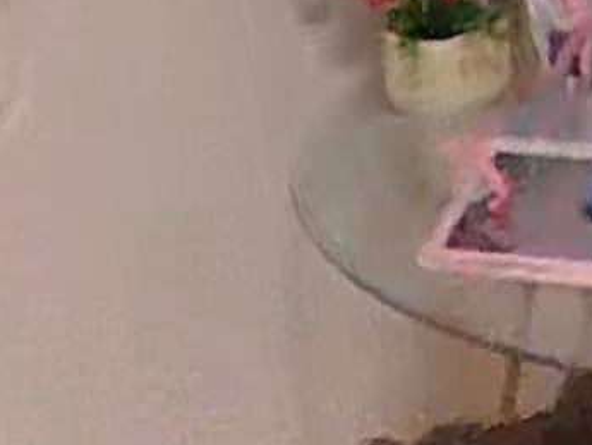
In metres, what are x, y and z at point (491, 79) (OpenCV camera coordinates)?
(0.169, -0.123, 1.184)

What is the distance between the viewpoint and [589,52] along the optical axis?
115.9 centimetres

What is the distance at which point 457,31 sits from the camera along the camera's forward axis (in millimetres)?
1132

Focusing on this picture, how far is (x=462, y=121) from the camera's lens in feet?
3.896

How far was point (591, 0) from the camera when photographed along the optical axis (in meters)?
1.161

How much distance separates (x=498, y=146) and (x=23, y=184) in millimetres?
394

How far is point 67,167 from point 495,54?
38.0cm

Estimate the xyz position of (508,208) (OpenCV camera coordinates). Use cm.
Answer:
(16.1, -1.0, 103.3)

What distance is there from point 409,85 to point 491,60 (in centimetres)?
9.1

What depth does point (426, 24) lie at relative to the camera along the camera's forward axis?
3.634ft

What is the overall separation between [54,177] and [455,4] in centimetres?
37.0

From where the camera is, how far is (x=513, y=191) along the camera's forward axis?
1032 mm

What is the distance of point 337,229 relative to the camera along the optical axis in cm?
134.0

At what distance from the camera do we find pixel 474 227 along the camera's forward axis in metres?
1.029

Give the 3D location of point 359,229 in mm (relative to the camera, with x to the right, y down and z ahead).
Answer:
(62, 7, 1346)

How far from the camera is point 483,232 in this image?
40.75 inches

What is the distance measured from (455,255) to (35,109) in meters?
0.414

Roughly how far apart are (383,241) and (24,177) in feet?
1.199
